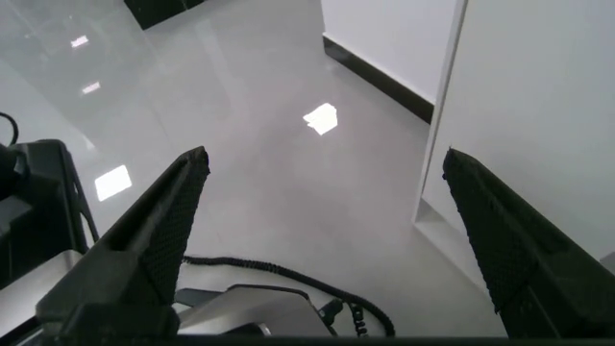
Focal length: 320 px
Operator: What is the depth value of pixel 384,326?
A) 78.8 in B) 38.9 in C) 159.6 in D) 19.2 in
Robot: D
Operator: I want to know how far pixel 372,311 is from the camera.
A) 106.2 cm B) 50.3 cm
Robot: B
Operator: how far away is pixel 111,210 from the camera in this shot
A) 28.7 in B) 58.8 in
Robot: A
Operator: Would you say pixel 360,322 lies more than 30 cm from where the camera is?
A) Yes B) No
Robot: A
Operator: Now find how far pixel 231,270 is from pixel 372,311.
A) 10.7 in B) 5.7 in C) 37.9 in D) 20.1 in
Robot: A
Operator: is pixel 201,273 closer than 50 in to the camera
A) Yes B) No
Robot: A
